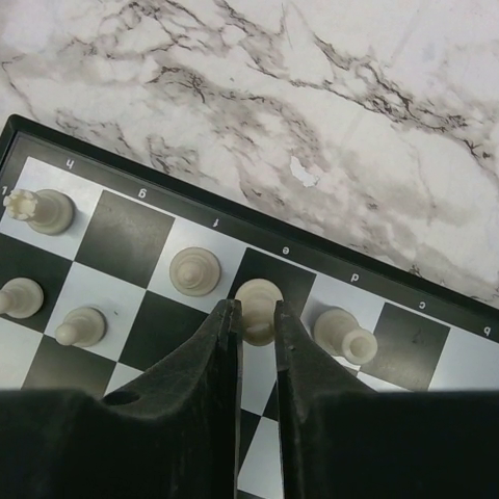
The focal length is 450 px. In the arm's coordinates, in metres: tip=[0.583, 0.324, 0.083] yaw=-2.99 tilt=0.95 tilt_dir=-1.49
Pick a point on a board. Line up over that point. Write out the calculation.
Board: at (454, 343)
Spot straight below the gripper: (251, 302)
Error right in the picture ≈ 0.087 m
Error up in the picture ≈ -0.017 m
Picture right, in the arm's axes = (cos(yaw), sin(yaw)) = (cos(-2.99), sin(-2.99)) = (-0.989, -0.151)
Picture up, in the arm's axes = (-sin(yaw), cos(yaw)) = (0.151, -0.989)
Move = error right · picture right + error up · picture up = 0.087 · (-0.989, -0.151) + (-0.017) · (0.151, -0.989) = (-0.089, 0.004) m
Goal = tip + move = (0.583, 0.324) + (-0.089, 0.004) = (0.494, 0.328) m
Length of the move = √((-0.089)² + 0.004²) = 0.089 m
Lined up before moving (within 0.02 m)? 0.089 ≥ 0.02, so no
